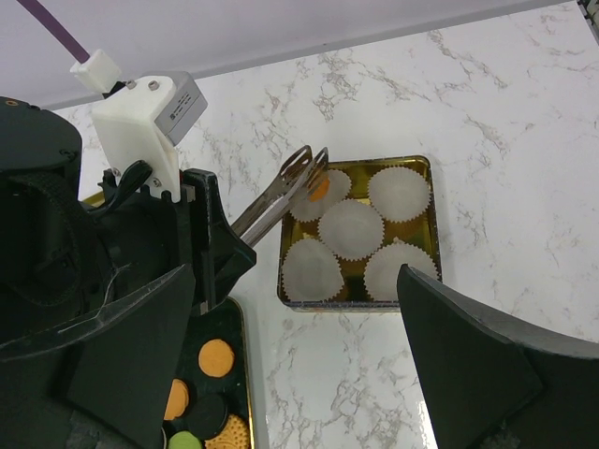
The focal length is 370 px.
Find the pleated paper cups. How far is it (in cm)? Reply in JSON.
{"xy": [351, 227], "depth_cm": 42.3}
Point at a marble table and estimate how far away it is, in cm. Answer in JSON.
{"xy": [487, 112], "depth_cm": 47.9}
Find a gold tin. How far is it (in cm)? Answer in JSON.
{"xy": [426, 168], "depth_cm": 42.1}
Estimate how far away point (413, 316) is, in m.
0.130
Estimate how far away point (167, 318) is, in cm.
12.1
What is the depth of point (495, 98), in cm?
48.4
